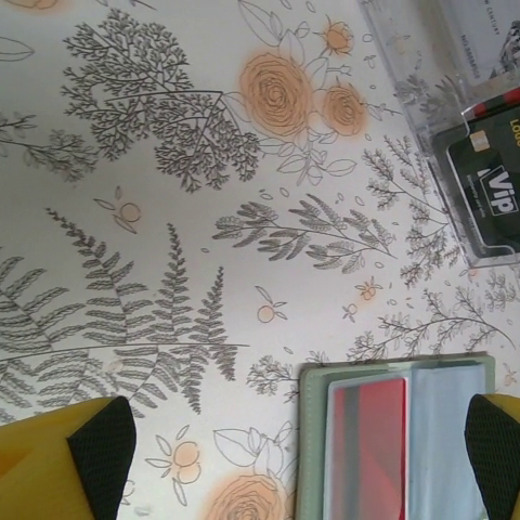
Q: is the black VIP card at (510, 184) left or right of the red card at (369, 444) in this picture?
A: Right
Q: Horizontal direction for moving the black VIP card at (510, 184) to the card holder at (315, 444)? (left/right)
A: Left
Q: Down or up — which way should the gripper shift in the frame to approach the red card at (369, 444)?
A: Down
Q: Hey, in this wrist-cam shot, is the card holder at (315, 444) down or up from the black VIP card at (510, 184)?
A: Down
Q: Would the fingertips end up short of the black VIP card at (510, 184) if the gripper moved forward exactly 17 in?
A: No
